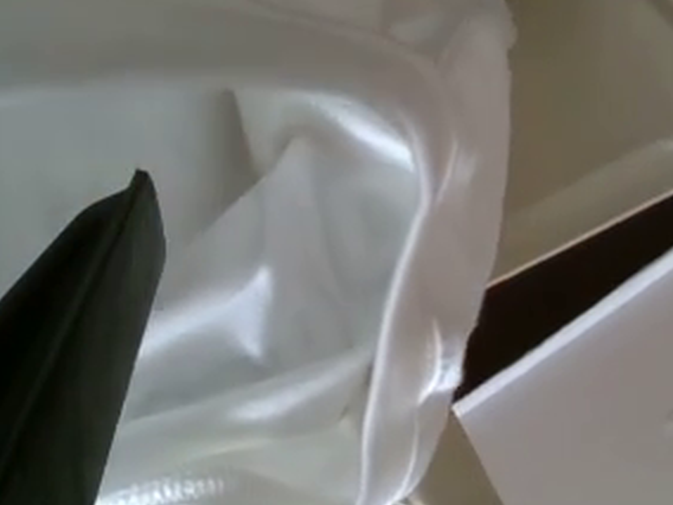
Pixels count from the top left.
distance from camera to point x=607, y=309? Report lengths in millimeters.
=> 670 millimeters.
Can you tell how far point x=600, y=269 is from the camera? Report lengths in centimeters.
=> 69 centimeters.
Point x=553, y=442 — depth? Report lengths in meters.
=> 0.65 meters.
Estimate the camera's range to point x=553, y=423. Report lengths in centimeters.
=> 66 centimeters.
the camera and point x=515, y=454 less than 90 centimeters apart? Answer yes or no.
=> Yes.
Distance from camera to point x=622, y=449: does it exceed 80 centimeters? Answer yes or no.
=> No.
